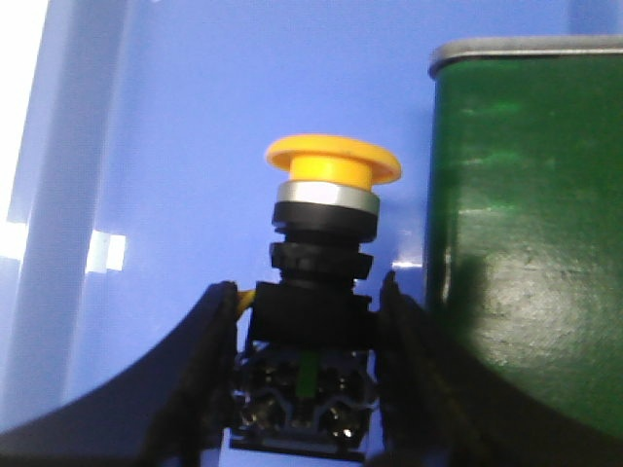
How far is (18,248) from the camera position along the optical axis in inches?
8.70

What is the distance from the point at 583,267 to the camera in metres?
0.128

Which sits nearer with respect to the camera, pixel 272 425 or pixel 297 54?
pixel 272 425

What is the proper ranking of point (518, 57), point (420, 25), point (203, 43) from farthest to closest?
1. point (203, 43)
2. point (420, 25)
3. point (518, 57)

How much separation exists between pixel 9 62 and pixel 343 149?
24.1 centimetres

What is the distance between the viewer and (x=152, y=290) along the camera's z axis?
22.8 centimetres

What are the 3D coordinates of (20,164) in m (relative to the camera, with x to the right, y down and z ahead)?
(-0.137, -0.022, 0.226)

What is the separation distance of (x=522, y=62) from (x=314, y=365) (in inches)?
4.03

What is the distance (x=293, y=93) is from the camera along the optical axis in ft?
0.745

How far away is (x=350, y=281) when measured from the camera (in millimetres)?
125

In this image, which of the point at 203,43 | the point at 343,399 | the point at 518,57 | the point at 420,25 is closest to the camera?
the point at 343,399

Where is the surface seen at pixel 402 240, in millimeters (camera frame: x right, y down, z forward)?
(38, 12, 202)

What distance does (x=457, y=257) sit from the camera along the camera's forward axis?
136mm

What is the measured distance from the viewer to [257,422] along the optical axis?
0.117m

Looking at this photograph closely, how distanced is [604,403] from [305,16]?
0.646 ft

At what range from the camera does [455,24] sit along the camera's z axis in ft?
0.704

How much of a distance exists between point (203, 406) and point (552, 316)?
94 millimetres

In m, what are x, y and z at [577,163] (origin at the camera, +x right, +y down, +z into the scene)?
(0.073, -0.013, 0.132)

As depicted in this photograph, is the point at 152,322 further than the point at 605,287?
Yes

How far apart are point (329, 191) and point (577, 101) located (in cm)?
7.5

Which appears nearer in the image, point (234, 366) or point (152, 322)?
point (234, 366)

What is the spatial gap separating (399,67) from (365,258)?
0.123m

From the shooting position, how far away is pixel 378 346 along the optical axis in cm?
12.2
